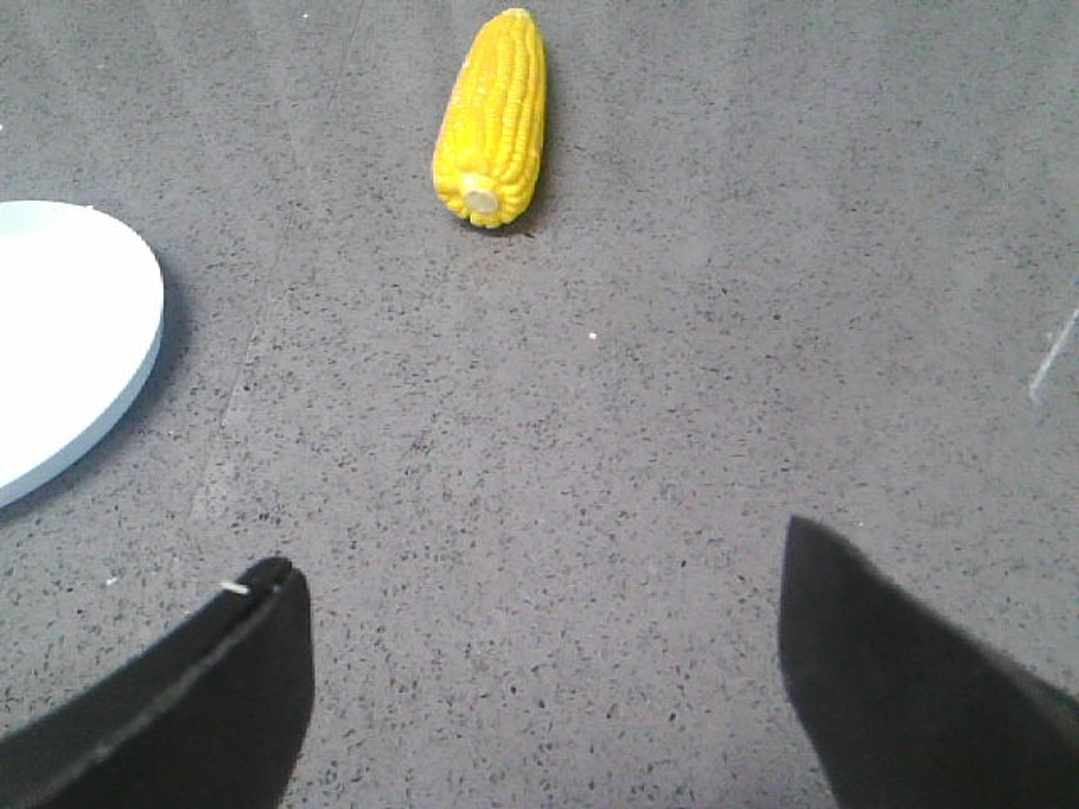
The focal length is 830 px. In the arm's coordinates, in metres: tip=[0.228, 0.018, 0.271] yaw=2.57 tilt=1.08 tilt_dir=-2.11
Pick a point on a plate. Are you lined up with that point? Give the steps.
Plate: at (80, 277)
Going straight down, the gripper lands: below the image
Offset right in the image ≈ -0.230 m
Offset up in the image ≈ 0.249 m
Image right, in the arm's axes = (cos(yaw), sin(yaw)) = (cos(2.57), sin(2.57)) = (-0.841, 0.541)
Image up, in the arm's axes = (-sin(yaw), cos(yaw)) = (-0.541, -0.841)
Move = offset right × image right + offset up × image up = -0.230 × (-0.841, 0.541) + 0.249 × (-0.541, -0.841) = (0.059, -0.334) m
Goal = tip + move = (0.228, 0.018) + (0.059, -0.334) = (0.287, -0.316) m
Distance to move = √(0.059² + (-0.334)²) = 0.339 m
Lined up (within 0.02 m)? 0.339 ≥ 0.02, so no
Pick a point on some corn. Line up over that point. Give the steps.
Corn: at (484, 167)
Going straight down, the gripper lands: below the image
Offset right in the image ≈ -0.034 m
Offset up in the image ≈ 0.281 m
Image right, in the arm's axes = (cos(yaw), sin(yaw)) = (cos(2.57), sin(2.57)) = (-0.841, 0.541)
Image up, in the arm's axes = (-sin(yaw), cos(yaw)) = (-0.541, -0.841)
Move = offset right × image right + offset up × image up = -0.034 × (-0.841, 0.541) + 0.281 × (-0.541, -0.841) = (-0.123, -0.255) m
Goal = tip + move = (0.228, 0.018) + (-0.123, -0.255) = (0.105, -0.237) m
Distance to move = √((-0.123)² + (-0.255)²) = 0.283 m
Lined up to begin with (within 0.02 m)? 0.283 ≥ 0.02, so no
